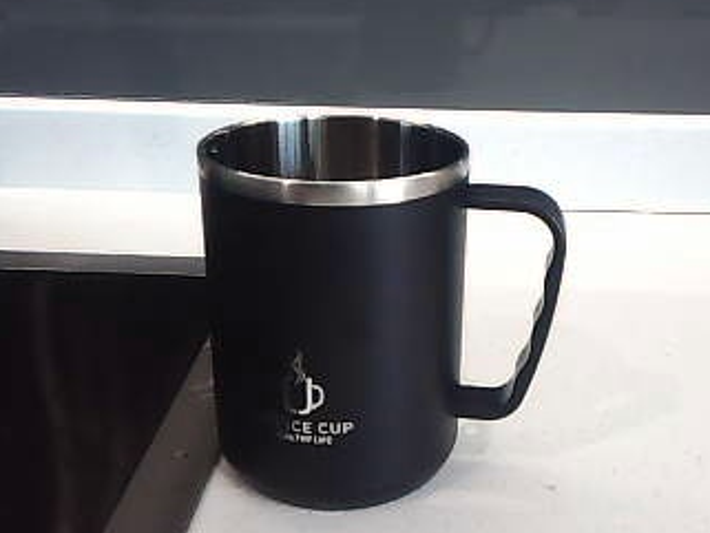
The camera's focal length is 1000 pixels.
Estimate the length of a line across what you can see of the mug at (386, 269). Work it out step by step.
True size ≈ 12.5 cm
Opposite edges: (376, 117), (402, 492)
Size in pixels = √((402 - 376)² + (492 - 117)²) = 376 px
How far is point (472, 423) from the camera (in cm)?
37.2
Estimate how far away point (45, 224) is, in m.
0.567
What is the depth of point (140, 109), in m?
0.602
